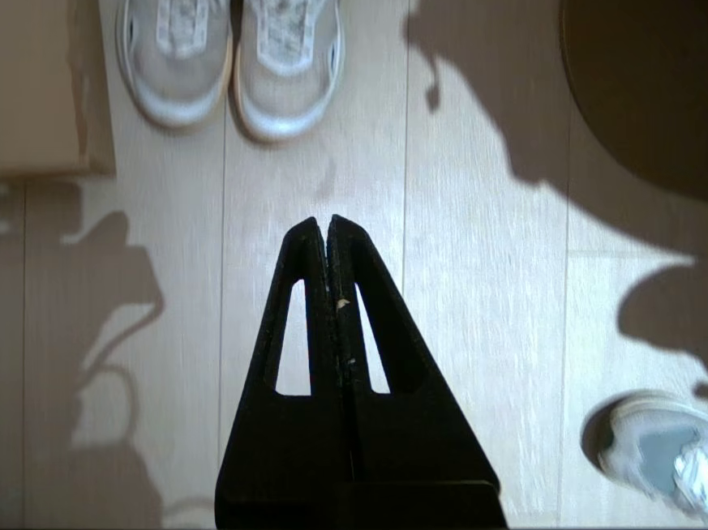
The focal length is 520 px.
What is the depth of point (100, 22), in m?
0.58
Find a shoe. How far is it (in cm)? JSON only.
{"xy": [172, 15], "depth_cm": 55.6}
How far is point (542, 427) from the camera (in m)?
0.67
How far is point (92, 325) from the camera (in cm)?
58.7
